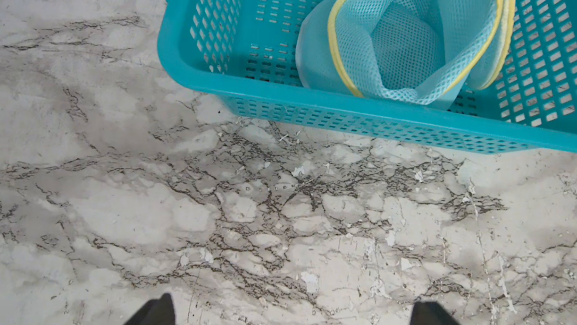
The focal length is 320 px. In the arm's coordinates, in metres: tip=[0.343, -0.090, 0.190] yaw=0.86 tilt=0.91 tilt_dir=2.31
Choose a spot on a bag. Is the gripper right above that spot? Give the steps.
Bag: pixel (407, 32)
Spot straight below the gripper: (258, 301)
Gap right in the picture ≈ 0.146 m
Gap up in the picture ≈ 0.241 m
Picture right, in the arm's axes = (cos(yaw), sin(yaw)) = (cos(0.86), sin(0.86)) = (0.652, 0.758)
Picture up, in the arm's axes = (-sin(yaw), cos(yaw)) = (-0.758, 0.652)
Move = gap right × picture right + gap up × picture up = 0.146 × (0.652, 0.758) + 0.241 × (-0.758, 0.652) = (-0.087, 0.268) m
Goal = tip + move = (0.343, -0.090) + (-0.087, 0.268) = (0.256, 0.178) m
Length of the move = √((-0.087)² + 0.268²) = 0.282 m
Lined up (within 0.02 m)? 0.282 ≥ 0.02, so no
